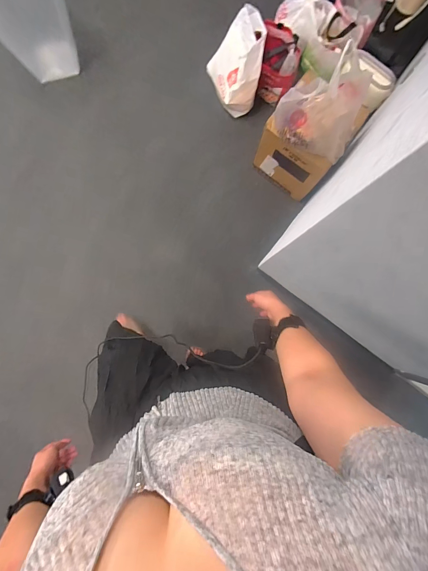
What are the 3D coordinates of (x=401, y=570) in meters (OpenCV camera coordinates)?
(0.099, 0.151, 0.152)

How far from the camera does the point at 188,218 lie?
1446 millimetres

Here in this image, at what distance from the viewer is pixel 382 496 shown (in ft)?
0.609

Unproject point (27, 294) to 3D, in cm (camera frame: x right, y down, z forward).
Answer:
(-94.9, 4.7, 146.7)

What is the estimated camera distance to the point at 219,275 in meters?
1.439

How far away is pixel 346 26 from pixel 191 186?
996 mm

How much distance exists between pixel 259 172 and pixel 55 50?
111.2 centimetres

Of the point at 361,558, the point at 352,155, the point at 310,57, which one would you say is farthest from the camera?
the point at 310,57

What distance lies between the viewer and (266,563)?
0.165 m

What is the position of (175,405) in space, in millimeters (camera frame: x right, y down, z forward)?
(-55, 171, 410)

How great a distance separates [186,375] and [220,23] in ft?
6.538

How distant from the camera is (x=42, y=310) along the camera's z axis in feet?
4.810

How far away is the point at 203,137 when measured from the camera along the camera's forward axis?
1483mm

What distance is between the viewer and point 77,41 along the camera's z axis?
1432mm

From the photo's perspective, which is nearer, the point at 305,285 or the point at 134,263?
the point at 305,285

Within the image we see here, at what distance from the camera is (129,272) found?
144.6 cm

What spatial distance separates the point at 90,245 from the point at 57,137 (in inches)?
25.08

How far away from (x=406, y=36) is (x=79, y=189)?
1.854m

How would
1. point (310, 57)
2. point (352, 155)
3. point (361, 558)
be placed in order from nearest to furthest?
1. point (361, 558)
2. point (352, 155)
3. point (310, 57)

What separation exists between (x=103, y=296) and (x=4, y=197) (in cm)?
68.8

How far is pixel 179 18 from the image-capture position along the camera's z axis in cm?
158.3

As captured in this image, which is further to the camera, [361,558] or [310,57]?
[310,57]
